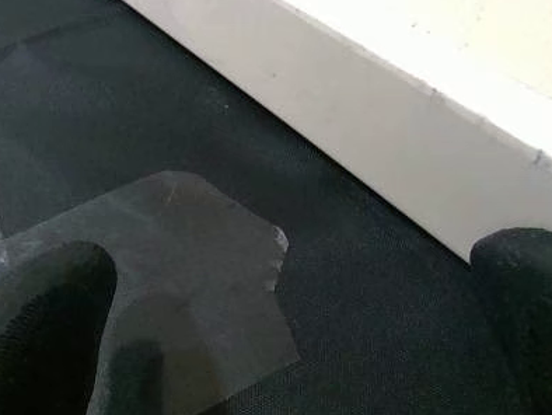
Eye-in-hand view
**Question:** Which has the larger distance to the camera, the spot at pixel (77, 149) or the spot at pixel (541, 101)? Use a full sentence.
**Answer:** From the camera's viewpoint, the farther of the spot at pixel (77, 149) and the spot at pixel (541, 101) is the spot at pixel (77, 149).

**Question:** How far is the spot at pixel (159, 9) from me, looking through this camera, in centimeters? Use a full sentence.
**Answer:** In camera coordinates, the spot at pixel (159, 9) has a depth of 15.5 centimeters.

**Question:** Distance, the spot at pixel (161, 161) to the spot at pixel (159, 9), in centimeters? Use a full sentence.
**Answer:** The actual distance between the spot at pixel (161, 161) and the spot at pixel (159, 9) is close to 4.2 centimeters.

